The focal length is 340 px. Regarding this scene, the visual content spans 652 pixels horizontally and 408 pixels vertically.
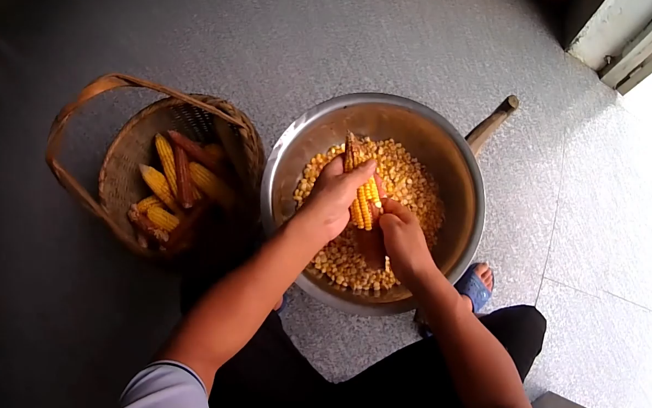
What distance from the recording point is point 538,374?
0.80 metres

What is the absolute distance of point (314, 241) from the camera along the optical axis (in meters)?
0.42

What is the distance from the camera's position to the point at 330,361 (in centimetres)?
85.0

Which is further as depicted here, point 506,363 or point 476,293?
point 476,293

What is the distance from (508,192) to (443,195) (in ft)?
1.64

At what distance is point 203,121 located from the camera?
857 millimetres

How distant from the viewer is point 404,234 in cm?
43.0

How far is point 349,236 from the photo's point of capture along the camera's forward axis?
549 mm

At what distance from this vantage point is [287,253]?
1.308 ft

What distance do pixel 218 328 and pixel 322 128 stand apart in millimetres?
408

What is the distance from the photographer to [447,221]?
56.8cm

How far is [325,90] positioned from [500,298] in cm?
82.8

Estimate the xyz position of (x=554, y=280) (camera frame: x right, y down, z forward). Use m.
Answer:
(0.723, 0.240, 0.872)

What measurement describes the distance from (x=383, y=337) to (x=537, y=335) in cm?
51.0

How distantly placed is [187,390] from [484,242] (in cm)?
87.0

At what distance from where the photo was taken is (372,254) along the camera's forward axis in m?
0.48

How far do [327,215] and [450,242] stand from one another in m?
0.24

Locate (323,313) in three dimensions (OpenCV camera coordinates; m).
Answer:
(-0.005, 0.295, 0.885)

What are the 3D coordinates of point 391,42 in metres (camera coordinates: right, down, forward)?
(0.228, -0.558, 1.063)
